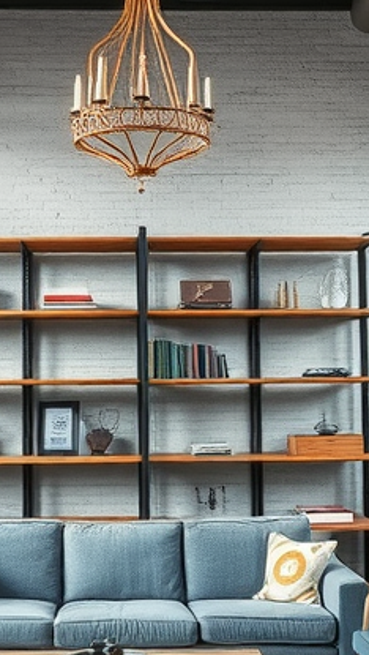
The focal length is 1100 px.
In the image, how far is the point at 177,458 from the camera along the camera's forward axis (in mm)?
6496

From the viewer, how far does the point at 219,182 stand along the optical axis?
7.14m

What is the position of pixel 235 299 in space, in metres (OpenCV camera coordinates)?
(0.33, -0.18, 7.15)

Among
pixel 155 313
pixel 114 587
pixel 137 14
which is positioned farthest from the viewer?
pixel 155 313

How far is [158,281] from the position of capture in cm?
712

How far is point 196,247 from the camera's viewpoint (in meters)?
6.90

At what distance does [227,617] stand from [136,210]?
9.75 ft

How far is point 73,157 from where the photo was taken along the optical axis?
7.09m

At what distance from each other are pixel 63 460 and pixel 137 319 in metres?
0.99

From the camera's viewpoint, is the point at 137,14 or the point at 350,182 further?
the point at 350,182

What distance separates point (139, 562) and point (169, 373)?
143cm

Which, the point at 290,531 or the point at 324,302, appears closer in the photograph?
the point at 290,531

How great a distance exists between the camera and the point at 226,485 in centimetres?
697

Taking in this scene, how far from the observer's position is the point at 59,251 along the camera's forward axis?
23.0 ft

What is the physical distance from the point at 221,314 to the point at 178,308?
0.28 meters

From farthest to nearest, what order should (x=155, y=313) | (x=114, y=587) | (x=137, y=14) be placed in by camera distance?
(x=155, y=313) > (x=114, y=587) > (x=137, y=14)

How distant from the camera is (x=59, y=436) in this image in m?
6.82

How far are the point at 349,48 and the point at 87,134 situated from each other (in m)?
3.76

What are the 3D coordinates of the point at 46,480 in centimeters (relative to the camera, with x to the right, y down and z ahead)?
(-88, 97, 693)

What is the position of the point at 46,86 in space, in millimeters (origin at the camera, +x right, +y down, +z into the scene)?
(-890, -1551, 7112)

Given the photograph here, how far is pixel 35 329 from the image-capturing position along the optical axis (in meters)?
7.00

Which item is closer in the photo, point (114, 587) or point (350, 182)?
point (114, 587)

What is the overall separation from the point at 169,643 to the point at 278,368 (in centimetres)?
256
